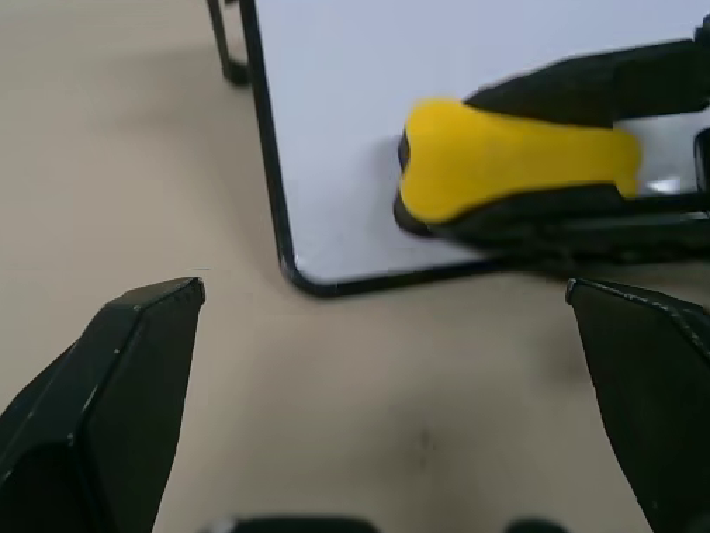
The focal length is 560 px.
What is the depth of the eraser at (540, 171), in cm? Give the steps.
Real size ≈ 6.3 cm
Endpoints: (407, 159), (637, 181)
Size in pixels = √((637 − 407)² + (181 − 159)²) = 231 px
Distance from the camera = focal length × real size ÷ size in pixels = 560 × 6.3 ÷ 231 = 15.3 cm
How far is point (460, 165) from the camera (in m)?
0.152
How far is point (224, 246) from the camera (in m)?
0.191
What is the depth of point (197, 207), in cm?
20.7
